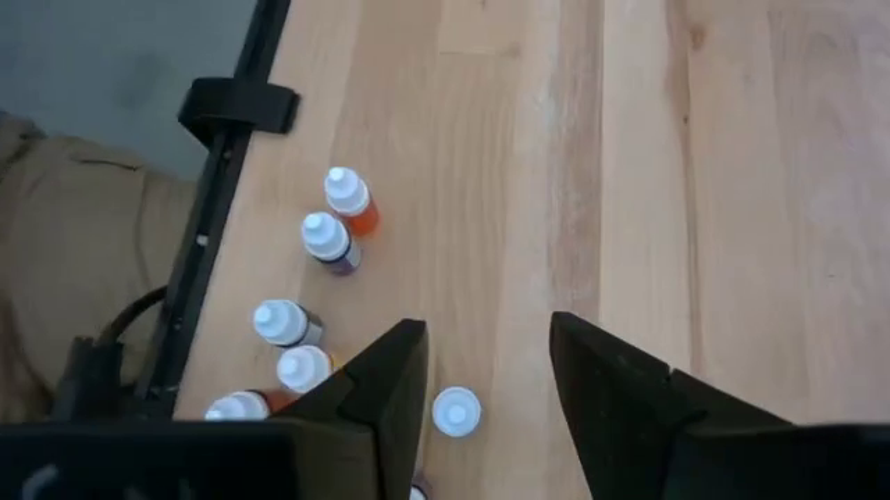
Give me the side offset to the white-capped bottle at pixel (328,243), measured from the fingertips.
[a] left: 0.06 m [b] right: 0.06 m
[a]
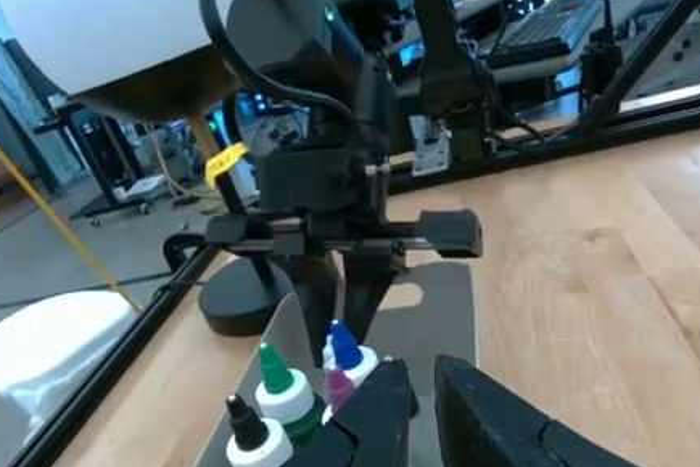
Give me the side offset to the bottle at pixel (258,450), measured from the fingertips.
[a] right: 0.06 m [b] left: 0.06 m
[b]
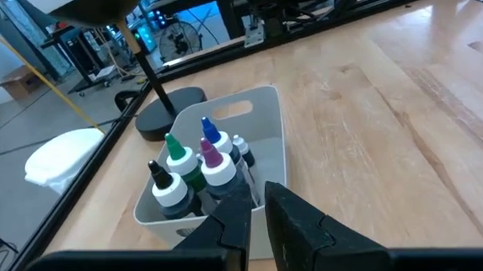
Give me the side offset to the bottle at pixel (179,202), measured from the fingertips.
[a] right: 0.05 m [b] left: 0.05 m
[b]
